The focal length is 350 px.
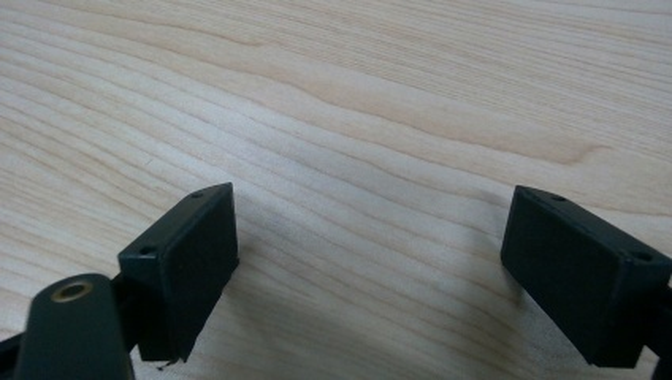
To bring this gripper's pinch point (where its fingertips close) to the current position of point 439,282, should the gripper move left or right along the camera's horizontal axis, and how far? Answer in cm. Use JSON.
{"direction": "right", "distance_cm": 2.2}

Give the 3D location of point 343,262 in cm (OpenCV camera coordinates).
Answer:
(0.2, 2.2, 10.4)

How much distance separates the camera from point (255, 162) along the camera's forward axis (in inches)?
4.73

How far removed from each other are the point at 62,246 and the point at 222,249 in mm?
62

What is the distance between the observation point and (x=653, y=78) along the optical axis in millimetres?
139

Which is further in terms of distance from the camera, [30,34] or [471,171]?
[30,34]

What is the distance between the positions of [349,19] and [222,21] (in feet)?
0.188

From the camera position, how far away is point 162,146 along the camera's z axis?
0.404ft

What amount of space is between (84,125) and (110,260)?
5.7 centimetres

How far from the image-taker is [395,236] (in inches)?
4.23

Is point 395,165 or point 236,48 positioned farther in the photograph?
point 236,48

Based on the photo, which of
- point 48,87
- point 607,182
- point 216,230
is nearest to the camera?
point 216,230

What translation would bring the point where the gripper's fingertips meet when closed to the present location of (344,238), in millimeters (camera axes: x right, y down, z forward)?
(-6, 9, -5)

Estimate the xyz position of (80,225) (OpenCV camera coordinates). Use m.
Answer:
(-0.081, 0.012, 0.109)

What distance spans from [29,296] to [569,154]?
178mm

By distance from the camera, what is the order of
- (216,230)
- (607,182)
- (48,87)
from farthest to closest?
(48,87) → (607,182) → (216,230)

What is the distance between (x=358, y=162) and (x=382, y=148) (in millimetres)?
11

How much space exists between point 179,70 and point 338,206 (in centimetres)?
8.9

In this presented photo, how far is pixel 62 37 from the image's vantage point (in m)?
0.150

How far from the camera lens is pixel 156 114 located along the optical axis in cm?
13.0

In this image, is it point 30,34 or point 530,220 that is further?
point 30,34

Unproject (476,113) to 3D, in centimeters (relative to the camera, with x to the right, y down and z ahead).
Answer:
(5.3, -2.9, 13.0)

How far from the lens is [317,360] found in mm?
91

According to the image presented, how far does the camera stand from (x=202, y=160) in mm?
121

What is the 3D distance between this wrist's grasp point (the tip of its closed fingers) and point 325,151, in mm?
26

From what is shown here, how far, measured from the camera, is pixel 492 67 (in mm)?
142

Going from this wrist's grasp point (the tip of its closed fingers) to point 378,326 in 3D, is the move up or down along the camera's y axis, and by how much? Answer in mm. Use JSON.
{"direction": "down", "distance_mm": 31}
